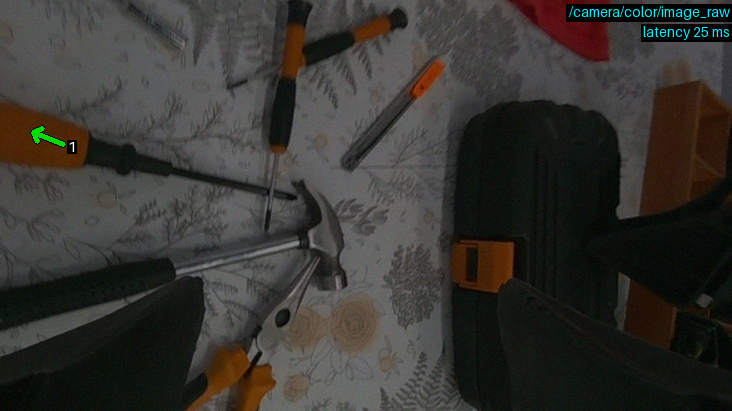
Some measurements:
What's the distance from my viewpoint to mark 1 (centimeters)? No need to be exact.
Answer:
22
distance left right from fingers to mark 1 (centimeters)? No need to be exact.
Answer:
14 to the left
